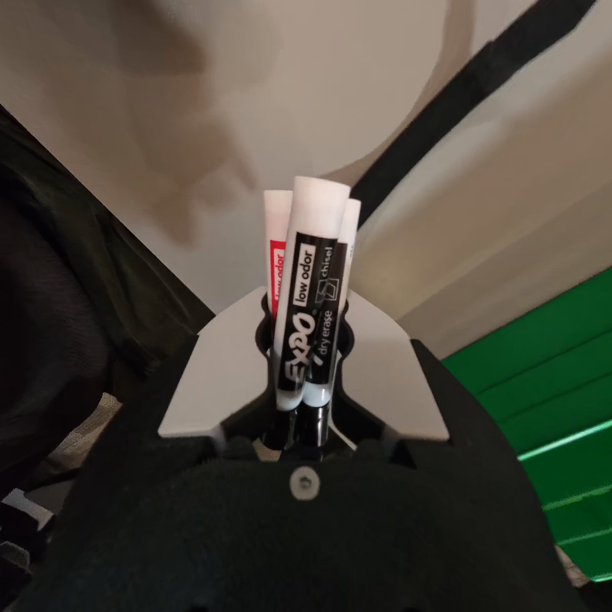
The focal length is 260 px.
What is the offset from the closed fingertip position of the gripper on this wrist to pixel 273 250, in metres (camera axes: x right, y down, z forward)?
(-0.013, -0.015, -0.045)

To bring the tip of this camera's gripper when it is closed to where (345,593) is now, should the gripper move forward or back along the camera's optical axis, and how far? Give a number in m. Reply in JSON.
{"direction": "back", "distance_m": 0.107}

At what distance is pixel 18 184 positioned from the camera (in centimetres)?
22.7

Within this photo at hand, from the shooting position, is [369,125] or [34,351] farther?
[34,351]

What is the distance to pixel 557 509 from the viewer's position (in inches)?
10.11

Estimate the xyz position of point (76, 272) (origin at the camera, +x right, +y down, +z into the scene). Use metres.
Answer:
(-0.224, -0.033, 0.250)

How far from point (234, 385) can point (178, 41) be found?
7.52 inches

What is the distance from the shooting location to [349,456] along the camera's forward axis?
0.39m

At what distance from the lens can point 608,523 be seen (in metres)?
0.23

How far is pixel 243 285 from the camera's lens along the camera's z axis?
0.697 ft

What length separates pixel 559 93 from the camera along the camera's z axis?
15.0 centimetres

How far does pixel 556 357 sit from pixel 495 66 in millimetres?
179

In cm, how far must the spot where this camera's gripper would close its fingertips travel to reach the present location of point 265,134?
10.7

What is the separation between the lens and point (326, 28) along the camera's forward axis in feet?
0.46

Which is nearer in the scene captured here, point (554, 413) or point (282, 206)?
point (282, 206)

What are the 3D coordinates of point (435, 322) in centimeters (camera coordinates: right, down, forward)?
(11.4, 1.4, 22.5)

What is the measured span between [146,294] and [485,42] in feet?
1.10

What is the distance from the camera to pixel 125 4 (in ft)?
0.45

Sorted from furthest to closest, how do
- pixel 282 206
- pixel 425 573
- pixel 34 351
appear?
pixel 34 351 > pixel 282 206 > pixel 425 573

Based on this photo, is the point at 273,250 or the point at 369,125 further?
the point at 369,125

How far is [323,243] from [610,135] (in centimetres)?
21.6

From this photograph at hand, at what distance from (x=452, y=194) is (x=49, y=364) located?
0.37m

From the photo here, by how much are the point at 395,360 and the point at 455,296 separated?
0.526 feet

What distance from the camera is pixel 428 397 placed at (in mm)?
73

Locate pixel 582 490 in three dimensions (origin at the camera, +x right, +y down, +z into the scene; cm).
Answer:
(27.0, 18.0, 25.1)

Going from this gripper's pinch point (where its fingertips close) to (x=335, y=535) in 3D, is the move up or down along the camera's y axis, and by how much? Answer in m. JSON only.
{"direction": "down", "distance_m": 0.046}

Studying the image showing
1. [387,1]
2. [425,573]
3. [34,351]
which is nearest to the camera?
[425,573]
